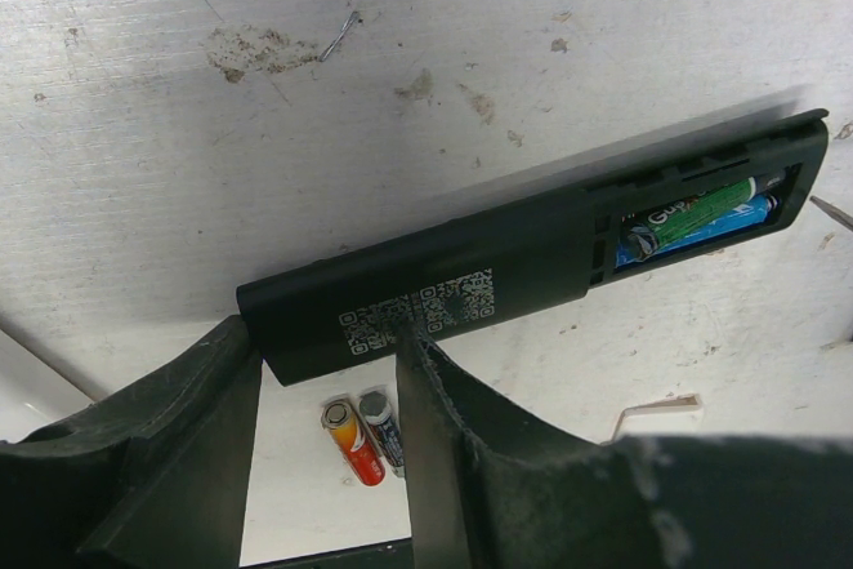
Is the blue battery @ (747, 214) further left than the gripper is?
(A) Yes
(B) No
B
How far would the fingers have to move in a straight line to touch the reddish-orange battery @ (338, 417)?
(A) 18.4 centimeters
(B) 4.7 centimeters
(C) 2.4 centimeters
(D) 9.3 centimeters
B
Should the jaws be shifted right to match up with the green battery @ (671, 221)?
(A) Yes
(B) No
A
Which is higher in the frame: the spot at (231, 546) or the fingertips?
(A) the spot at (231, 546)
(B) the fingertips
B
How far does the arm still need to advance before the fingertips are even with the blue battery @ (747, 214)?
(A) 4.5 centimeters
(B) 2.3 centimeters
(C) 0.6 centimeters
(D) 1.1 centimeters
B
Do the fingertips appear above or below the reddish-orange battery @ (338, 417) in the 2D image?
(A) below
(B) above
B
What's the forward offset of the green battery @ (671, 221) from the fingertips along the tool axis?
1.7 centimeters
